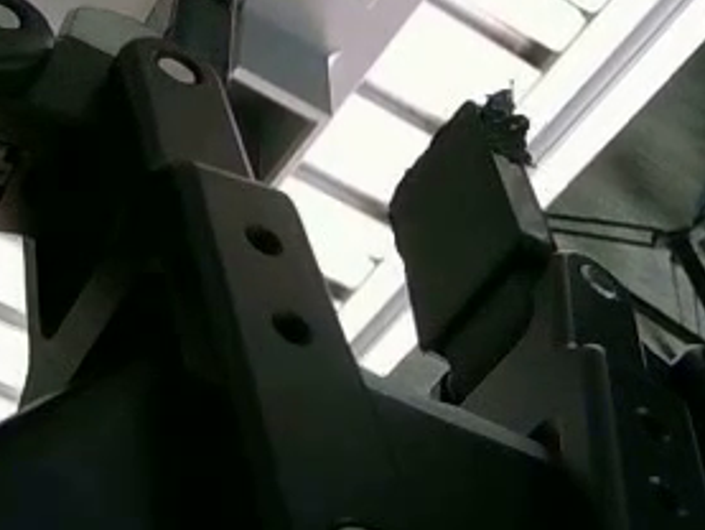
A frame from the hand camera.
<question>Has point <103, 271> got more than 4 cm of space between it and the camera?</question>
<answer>Yes</answer>
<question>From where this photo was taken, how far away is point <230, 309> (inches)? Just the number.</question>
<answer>3.1</answer>
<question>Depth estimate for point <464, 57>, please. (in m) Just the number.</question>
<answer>0.335</answer>
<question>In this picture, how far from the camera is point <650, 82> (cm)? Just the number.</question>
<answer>34.5</answer>
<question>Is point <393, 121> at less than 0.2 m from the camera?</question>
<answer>No</answer>
